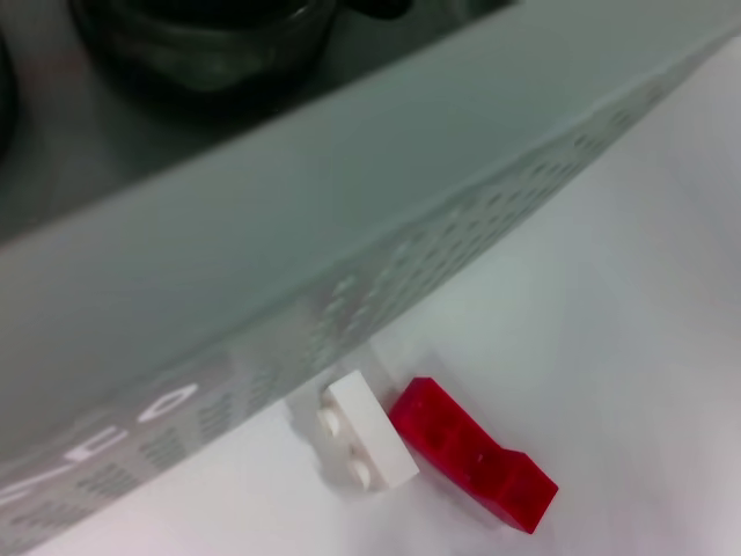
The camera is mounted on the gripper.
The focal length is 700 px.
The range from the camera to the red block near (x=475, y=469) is 19.1 centimetres.
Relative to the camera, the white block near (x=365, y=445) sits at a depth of 18.0 centimetres.
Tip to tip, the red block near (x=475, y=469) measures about 4.9 centimetres.
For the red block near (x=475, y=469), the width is 1.6 centimetres.
